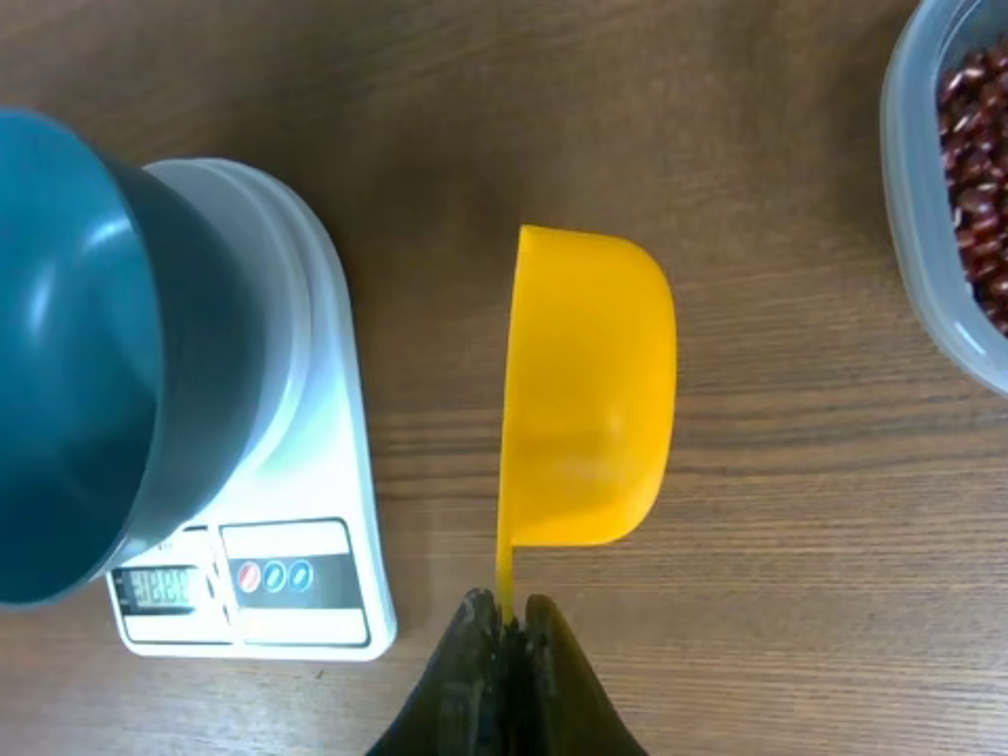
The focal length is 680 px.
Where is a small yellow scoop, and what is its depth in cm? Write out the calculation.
Position in the image: (589, 423)
Endpoints: (505, 423), (671, 433)
Apparent span = sqrt((671 - 505)^2 + (433 - 423)^2) = 166 px
True span: about 2.9 cm
Distance from the camera = focal length * true span / apparent span = 680 * 2.9 / 166 = 11.9 cm
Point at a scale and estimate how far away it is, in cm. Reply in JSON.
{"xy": [261, 586], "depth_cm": 29.7}
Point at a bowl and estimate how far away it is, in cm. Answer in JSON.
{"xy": [59, 349], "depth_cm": 30.3}
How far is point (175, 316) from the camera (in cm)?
20.5
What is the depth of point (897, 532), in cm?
22.3
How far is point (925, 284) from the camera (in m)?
0.156
